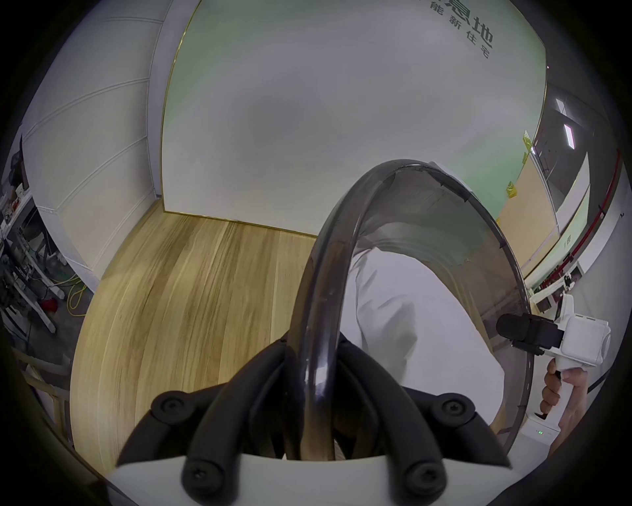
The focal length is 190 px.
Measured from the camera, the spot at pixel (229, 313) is 294 mm away.
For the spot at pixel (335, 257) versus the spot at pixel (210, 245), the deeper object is the spot at pixel (210, 245).
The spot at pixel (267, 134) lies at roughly 358 mm from the camera.
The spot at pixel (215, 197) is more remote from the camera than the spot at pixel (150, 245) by 100 mm.
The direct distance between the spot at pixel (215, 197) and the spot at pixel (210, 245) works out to 129 mm.
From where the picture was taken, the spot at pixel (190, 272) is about 313 mm away.
